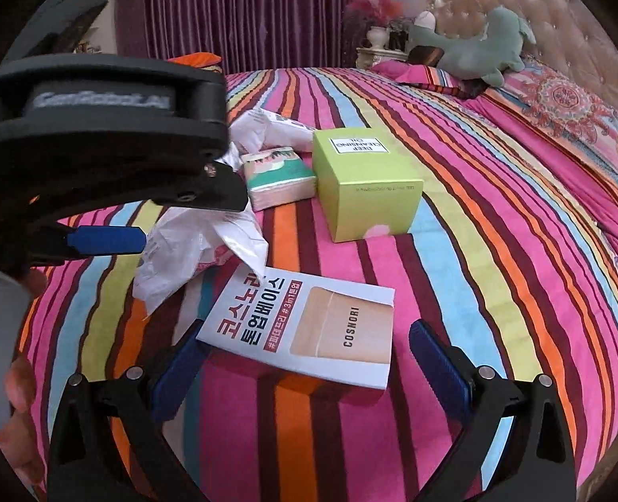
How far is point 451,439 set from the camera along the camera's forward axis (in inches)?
3.02

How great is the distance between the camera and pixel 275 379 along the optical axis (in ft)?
0.347

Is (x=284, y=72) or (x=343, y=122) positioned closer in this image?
(x=343, y=122)

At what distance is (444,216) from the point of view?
0.183 metres

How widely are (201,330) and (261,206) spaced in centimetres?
11.4

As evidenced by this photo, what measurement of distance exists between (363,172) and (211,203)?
0.297 feet

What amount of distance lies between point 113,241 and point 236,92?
629 millimetres

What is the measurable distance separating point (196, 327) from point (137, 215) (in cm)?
17.0

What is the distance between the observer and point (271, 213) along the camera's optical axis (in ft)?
0.613

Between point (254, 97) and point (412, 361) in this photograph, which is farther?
point (254, 97)

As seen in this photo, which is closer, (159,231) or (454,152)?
(159,231)

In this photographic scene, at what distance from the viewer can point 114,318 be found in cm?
12.3

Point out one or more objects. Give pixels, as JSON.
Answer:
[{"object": "vase", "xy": [377, 38]}]

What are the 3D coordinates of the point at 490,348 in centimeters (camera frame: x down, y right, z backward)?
(5.8, 10.7, -10.6)

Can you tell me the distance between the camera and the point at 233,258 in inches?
6.15

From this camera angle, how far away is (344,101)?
0.425 meters

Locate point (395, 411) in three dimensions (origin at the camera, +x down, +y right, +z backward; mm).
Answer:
(76, 41, -92)

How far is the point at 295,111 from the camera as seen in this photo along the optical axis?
1.233 ft
